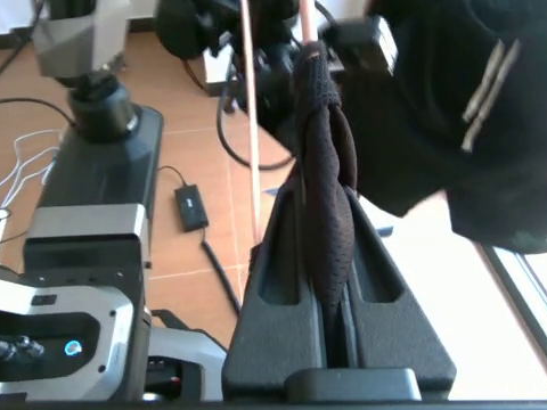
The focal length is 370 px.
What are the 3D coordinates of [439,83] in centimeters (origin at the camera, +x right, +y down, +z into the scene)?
(26.0, -18.9, 56.0)

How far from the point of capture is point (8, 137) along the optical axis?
188.9 centimetres

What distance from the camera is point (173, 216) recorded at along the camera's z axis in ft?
5.039

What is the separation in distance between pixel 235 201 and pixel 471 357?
1.037m

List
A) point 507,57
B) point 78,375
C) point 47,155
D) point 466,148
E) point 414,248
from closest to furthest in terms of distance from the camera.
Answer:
point 78,375
point 507,57
point 466,148
point 414,248
point 47,155

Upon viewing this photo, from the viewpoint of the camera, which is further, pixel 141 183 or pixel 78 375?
pixel 141 183

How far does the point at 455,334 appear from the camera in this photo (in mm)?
1183

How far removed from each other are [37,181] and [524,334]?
203.2cm

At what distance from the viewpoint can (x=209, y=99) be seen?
6.622 feet

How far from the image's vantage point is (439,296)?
1268 millimetres

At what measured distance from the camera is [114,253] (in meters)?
0.481

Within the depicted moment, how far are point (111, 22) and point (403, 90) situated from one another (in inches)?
17.40

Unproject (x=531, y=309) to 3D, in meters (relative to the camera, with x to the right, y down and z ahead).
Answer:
(0.873, 0.353, 1.191)

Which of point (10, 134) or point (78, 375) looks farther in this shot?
point (10, 134)

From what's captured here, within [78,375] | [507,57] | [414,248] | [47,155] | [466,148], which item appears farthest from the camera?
[47,155]

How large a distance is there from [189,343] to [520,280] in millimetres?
1144

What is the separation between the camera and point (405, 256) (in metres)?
1.375

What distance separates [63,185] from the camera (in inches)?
20.71

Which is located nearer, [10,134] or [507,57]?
[507,57]

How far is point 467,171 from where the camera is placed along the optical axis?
641 millimetres

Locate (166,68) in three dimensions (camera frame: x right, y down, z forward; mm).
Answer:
(-633, -815, 2214)

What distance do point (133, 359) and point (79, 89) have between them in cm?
36.0

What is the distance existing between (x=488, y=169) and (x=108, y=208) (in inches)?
23.80
